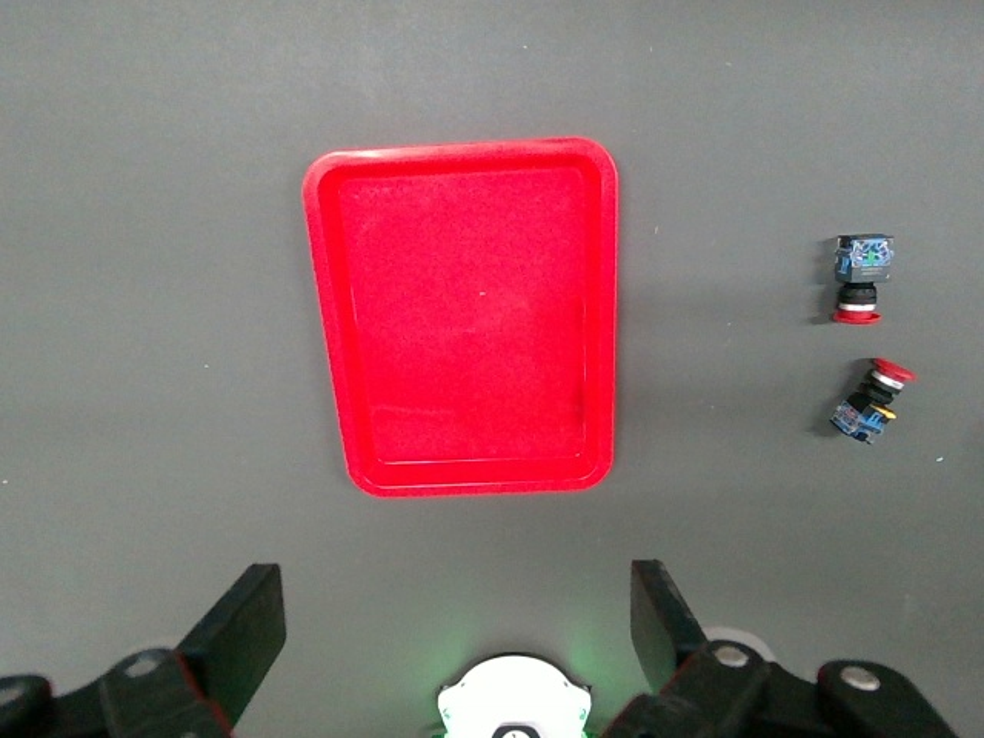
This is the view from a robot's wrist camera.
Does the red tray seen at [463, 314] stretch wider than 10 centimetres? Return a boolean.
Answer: true
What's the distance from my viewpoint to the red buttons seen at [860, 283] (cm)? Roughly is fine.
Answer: The camera is 53 centimetres from the red buttons seen at [860, 283].
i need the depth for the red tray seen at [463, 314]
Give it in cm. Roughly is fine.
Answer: I'd estimate 56 centimetres.
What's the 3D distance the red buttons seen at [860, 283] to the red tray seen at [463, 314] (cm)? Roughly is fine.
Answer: roughly 36 centimetres
